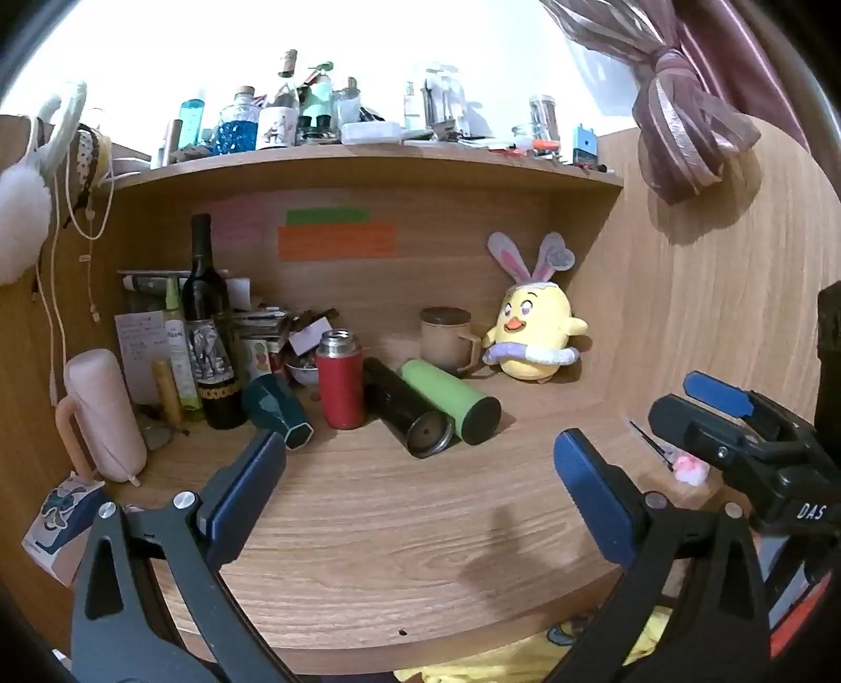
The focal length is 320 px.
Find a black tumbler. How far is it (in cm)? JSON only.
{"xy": [424, 430], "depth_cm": 36.8}
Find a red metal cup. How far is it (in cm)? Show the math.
Position in the image: (340, 354)
Edge pixels: (318, 380), (362, 378)
Size in pixels = √((362 − 318)² + (380 − 378)²) = 44 px
Actual size ≈ 5.7 cm
Distance from the camera = focal length × actual size / size in pixels = 320 × 5.7 / 44 = 41.5 cm
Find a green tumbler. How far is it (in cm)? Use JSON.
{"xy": [477, 413], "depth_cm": 37.9}
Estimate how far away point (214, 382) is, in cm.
36.7
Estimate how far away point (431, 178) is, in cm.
46.6
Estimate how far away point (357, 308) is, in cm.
58.7
